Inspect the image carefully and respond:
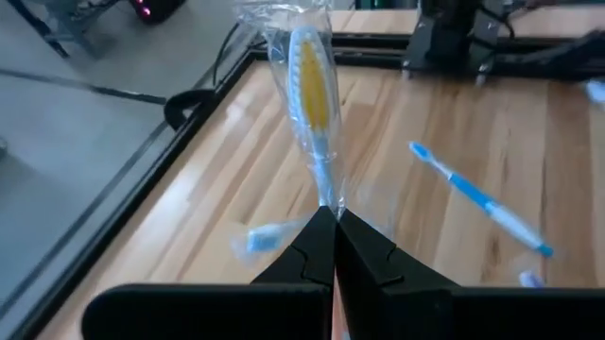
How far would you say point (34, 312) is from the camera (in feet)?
1.247

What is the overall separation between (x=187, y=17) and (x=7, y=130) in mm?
1897

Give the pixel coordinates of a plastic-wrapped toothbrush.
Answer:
(312, 104)

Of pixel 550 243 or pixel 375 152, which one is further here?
pixel 375 152

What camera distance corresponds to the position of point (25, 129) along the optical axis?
8.375ft

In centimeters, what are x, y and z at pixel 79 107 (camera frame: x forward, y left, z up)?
(255.9, 190.0, 55.3)

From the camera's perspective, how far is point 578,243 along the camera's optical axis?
0.961ft

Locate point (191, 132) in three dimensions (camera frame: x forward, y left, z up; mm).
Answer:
(527, 195, 69)

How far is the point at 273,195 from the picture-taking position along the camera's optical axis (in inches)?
16.36

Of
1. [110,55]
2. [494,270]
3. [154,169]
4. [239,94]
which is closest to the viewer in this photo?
[494,270]

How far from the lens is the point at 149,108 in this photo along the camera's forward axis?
2.296 m

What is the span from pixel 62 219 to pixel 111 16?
2.878 meters

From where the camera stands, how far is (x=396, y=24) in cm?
56.5

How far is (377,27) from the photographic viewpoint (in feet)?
1.873

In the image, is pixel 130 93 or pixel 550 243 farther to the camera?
pixel 130 93

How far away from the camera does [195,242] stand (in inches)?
15.80

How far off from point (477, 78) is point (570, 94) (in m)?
0.112

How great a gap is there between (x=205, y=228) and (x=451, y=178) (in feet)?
1.046
